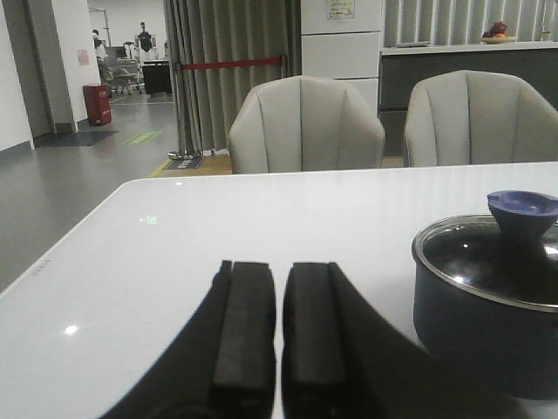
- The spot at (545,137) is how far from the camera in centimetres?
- 129.5 cm.
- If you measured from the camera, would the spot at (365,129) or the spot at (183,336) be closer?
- The spot at (183,336).
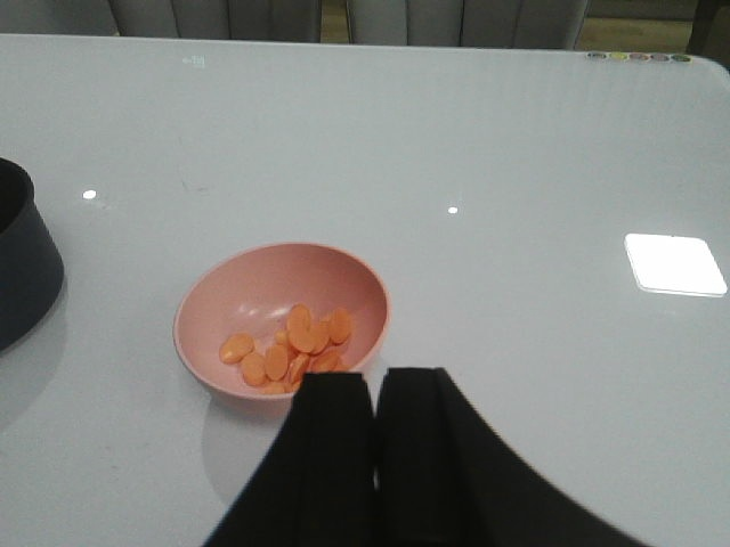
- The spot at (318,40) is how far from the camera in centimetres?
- 124.9 cm.
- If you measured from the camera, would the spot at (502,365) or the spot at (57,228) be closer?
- The spot at (502,365).
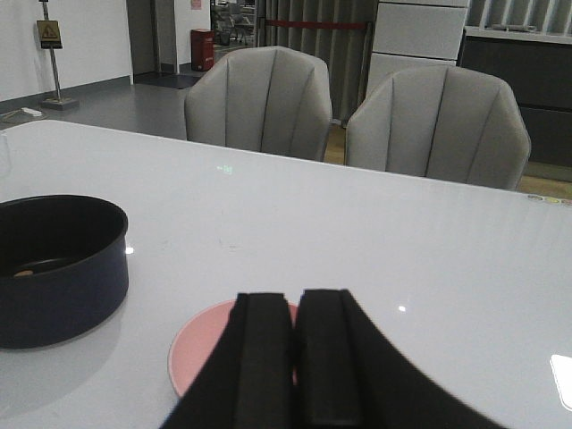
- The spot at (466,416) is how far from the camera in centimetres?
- 6.6 cm.
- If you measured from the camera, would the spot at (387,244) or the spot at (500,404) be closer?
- The spot at (500,404).
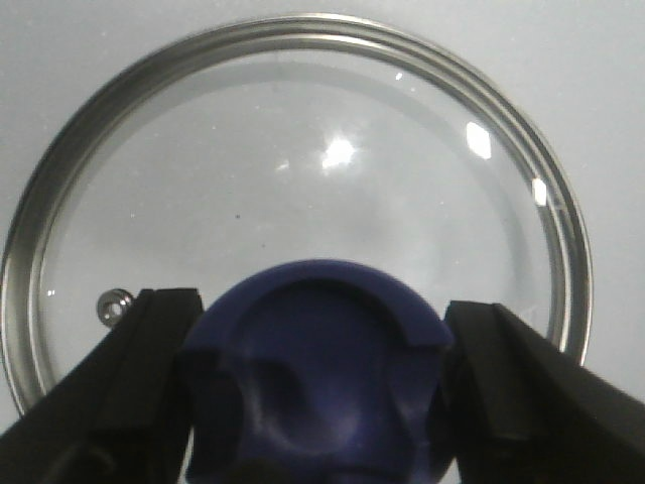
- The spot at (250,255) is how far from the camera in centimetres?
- 15.3 cm.
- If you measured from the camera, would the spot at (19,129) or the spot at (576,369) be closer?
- The spot at (576,369).
